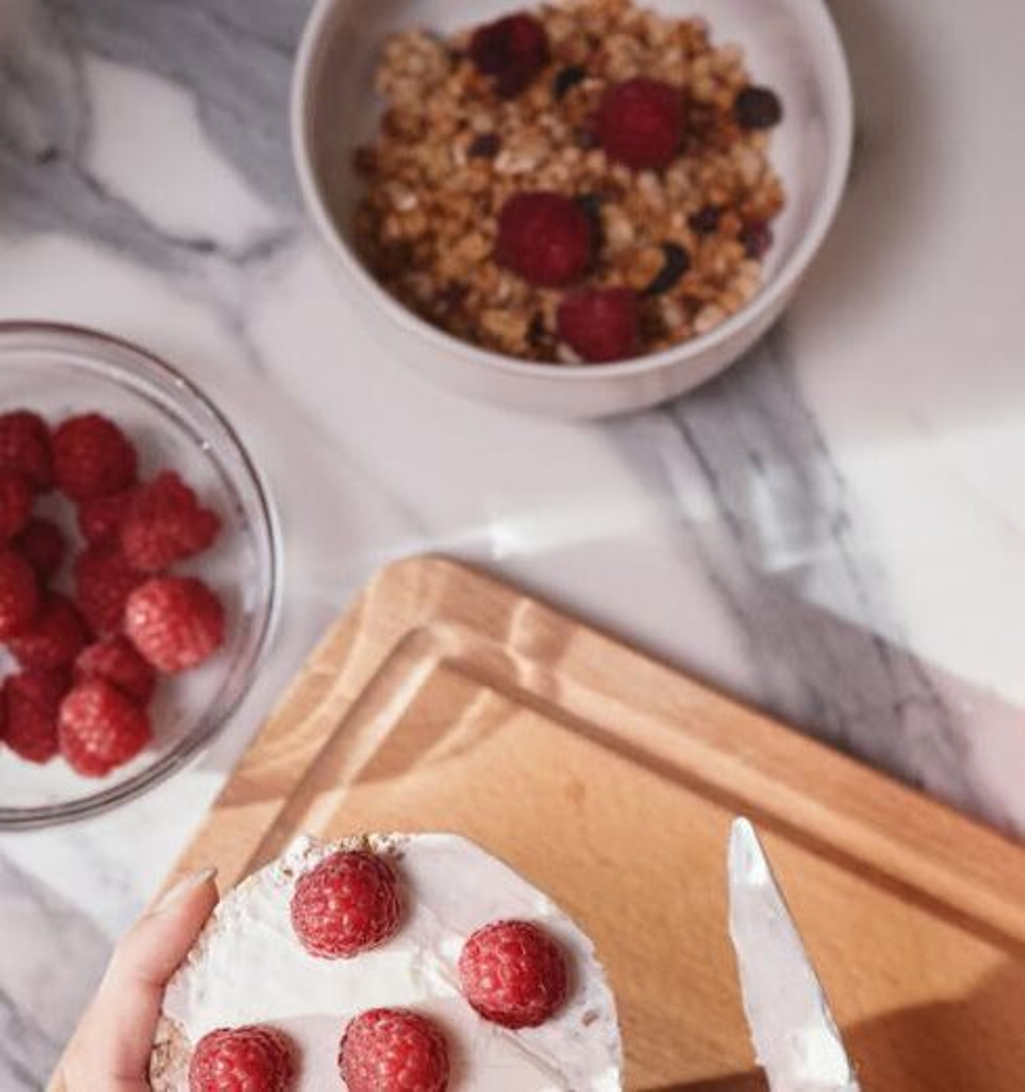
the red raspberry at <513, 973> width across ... 21 mm.
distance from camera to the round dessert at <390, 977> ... 594 mm.
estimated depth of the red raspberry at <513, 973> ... 580 mm.
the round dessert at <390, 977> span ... 84 mm.
